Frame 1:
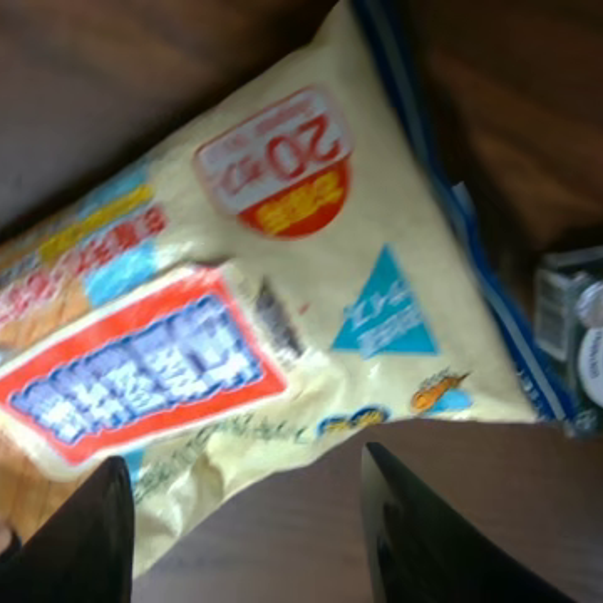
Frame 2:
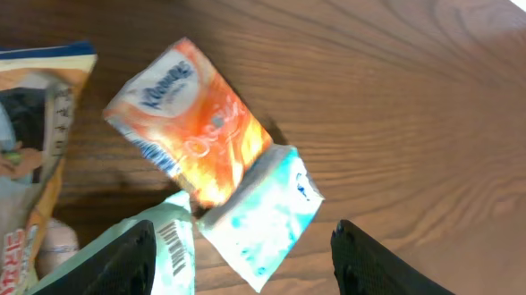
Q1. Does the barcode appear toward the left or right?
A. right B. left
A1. B.

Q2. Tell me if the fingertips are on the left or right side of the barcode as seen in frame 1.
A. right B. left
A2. B.

